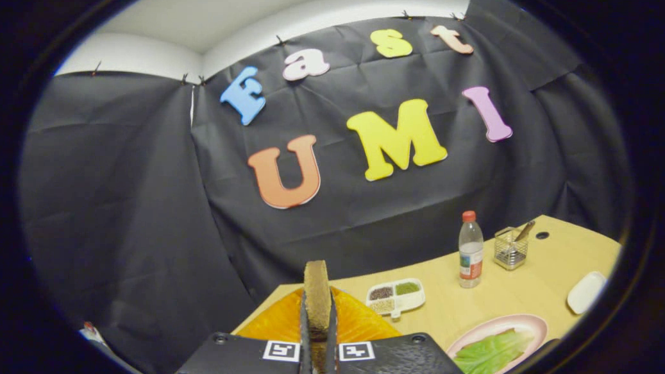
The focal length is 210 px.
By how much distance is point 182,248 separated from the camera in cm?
66.6

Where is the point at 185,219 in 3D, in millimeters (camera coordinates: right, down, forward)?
(-642, 157, 725)

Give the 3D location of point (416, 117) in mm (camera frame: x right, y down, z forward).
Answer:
(360, -343, 788)

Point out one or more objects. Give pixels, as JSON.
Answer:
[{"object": "bench", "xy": [506, 294]}, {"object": "bread slice", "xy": [317, 294]}, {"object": "pink plate", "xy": [535, 326]}]

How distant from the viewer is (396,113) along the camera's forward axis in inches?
31.54

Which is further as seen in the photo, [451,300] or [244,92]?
[244,92]

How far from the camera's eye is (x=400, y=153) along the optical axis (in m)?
0.803

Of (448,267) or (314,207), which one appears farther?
(314,207)

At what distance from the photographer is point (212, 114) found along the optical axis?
87.9 cm

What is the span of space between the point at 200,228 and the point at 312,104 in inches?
32.26

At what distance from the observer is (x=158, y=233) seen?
58.3 centimetres

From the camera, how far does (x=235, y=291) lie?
31.71 inches

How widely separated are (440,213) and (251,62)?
1.275 metres

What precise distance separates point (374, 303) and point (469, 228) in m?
0.338

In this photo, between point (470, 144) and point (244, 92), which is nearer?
point (470, 144)

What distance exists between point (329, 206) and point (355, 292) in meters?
0.405

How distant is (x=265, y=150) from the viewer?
2.872 feet

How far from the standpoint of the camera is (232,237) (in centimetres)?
86.9
